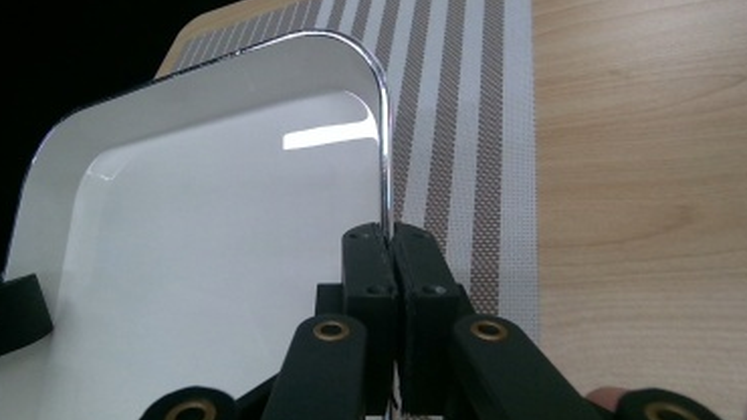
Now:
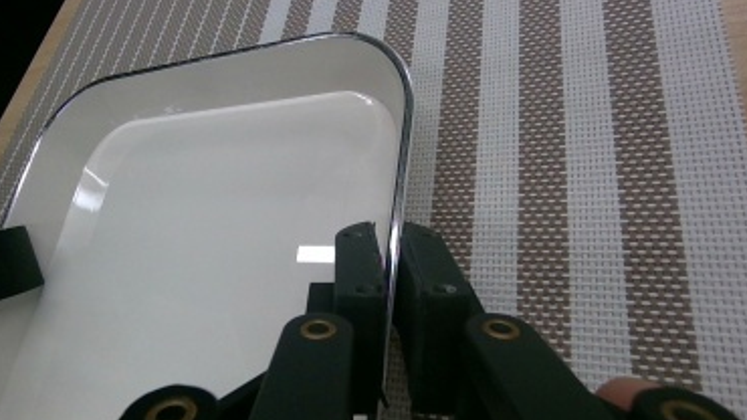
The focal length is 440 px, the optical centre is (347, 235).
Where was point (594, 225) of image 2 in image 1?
[461, 200]
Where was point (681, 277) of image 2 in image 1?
[495, 221]
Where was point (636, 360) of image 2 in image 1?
[472, 258]
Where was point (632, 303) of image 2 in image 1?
[473, 234]
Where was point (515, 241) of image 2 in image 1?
[424, 210]
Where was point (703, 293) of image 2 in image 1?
[503, 227]
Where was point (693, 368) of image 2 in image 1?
[494, 259]
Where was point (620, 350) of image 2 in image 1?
[466, 255]
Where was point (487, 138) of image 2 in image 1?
[415, 160]
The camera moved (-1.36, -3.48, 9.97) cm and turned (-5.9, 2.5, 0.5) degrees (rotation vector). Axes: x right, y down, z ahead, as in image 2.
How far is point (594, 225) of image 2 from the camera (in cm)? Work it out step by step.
Match in image 1: (461, 200)
Lens distortion: small
With the camera's turn undone = (461, 200) rotated by (5.9, -2.5, -0.5) degrees = (442, 154)
Parallax in x = 442 - 594 = -152 px
Pixels from centre = 442 - 347 = 95 px
Depth = (focal length * move right - pixels from centre * move ahead) / parallax = (440 * (-1.36) - 95 * 9.97) / (-152) = (-598.4 - 947.15) / (-152) = -1545.55 / (-152) = 10.2 cm
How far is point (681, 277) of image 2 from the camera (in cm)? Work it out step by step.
Match in image 1: (495, 221)
Lens distortion: small
With the camera's turn undone = (495, 221) rotated by (5.9, -2.5, -0.5) degrees = (475, 175)
Parallax in x = 475 - 681 = -206 px
Pixels from centre = 475 - 347 = 128 px
Depth = (focal length * move right - pixels from centre * move ahead) / parallax = (440 * (-1.36) - 128 * 9.97) / (-206) = (-598.4 - 1276.16) / (-206) = -1874.56 / (-206) = 9.1 cm
